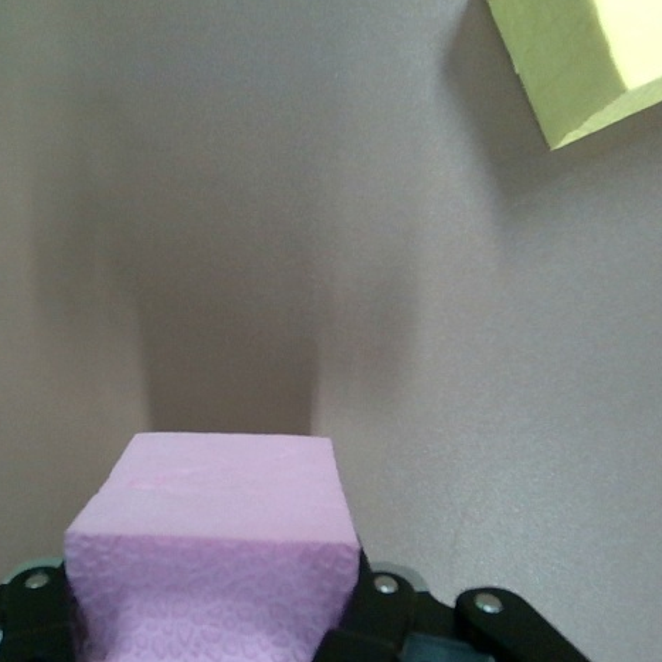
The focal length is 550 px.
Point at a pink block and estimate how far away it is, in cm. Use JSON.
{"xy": [214, 552], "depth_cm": 10.9}
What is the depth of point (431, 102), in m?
0.19
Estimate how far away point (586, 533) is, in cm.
19.0
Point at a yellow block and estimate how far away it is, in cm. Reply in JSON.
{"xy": [598, 58], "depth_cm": 13.0}
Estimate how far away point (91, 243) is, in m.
0.22
